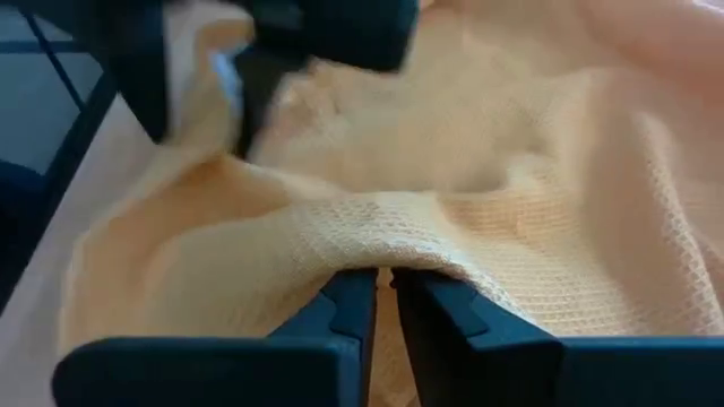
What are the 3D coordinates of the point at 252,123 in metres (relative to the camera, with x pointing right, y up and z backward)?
(-0.053, 0.040, -0.179)

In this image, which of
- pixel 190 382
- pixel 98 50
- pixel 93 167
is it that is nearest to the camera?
pixel 190 382

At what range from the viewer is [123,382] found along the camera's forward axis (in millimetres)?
35

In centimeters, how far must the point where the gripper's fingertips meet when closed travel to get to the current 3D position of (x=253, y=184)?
9.9

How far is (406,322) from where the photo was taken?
0.299 feet

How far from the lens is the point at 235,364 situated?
3.4 centimetres

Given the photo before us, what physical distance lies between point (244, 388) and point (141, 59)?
0.188m

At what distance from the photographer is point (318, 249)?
3.49 inches

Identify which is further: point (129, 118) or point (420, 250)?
point (129, 118)

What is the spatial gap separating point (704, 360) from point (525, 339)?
0.023 metres

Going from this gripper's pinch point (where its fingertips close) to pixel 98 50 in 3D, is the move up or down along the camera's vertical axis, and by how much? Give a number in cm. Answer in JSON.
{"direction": "up", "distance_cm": 8.6}

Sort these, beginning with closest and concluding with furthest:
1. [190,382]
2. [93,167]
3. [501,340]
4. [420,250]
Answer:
[190,382]
[501,340]
[420,250]
[93,167]

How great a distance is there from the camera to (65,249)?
195 mm

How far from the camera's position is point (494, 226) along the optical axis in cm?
17.3

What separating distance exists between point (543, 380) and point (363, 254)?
51 mm

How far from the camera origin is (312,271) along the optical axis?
0.289 ft

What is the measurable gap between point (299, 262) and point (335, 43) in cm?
7.6

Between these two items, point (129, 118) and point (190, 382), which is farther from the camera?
point (129, 118)

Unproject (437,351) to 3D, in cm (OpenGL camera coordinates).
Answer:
(1.4, -2.7, -6.8)

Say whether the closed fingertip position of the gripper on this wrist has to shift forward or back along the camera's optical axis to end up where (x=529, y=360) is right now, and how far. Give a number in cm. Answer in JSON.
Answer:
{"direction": "back", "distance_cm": 7.0}

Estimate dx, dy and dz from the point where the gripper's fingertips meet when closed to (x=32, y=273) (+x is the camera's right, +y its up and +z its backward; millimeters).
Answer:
(-186, -18, -85)

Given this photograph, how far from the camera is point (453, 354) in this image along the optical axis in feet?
0.200

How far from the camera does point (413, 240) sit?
0.286 ft

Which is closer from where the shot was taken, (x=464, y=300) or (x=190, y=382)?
(x=190, y=382)

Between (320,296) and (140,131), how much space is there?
22.4 cm

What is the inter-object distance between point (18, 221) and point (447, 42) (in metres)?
0.289

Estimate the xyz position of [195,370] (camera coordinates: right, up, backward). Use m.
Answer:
(-0.016, -0.016, -0.034)
